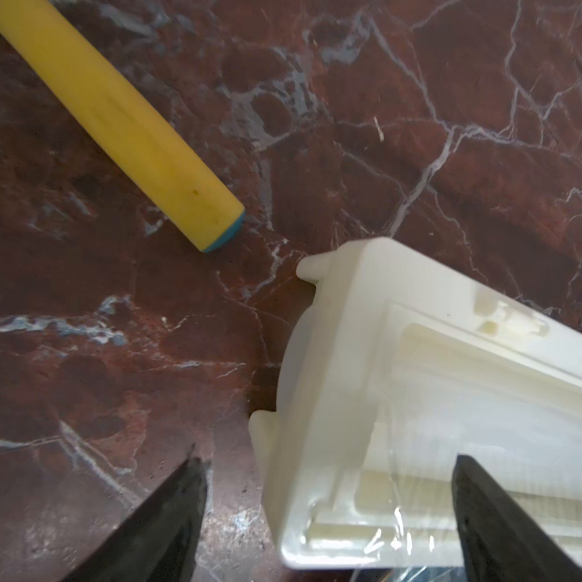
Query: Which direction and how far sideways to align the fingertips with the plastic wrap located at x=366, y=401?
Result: right 0.4 inches
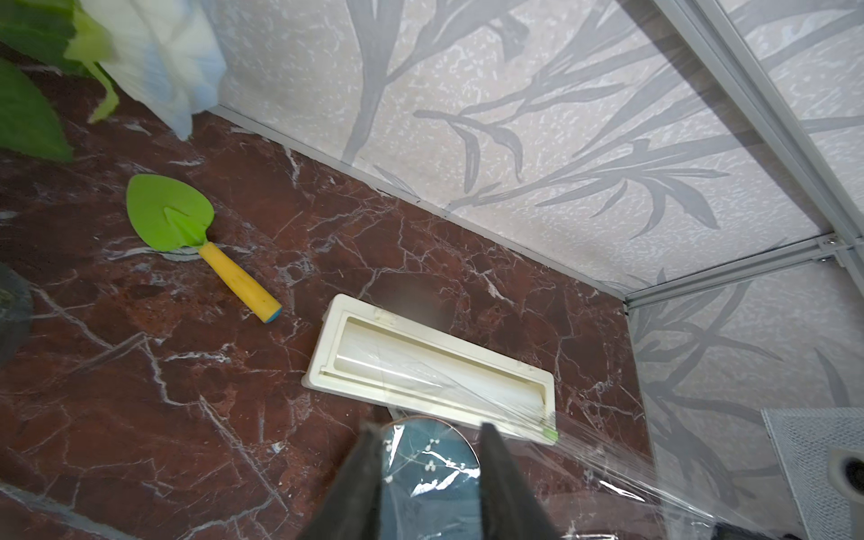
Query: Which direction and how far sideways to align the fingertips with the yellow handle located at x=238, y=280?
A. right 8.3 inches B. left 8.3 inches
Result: B
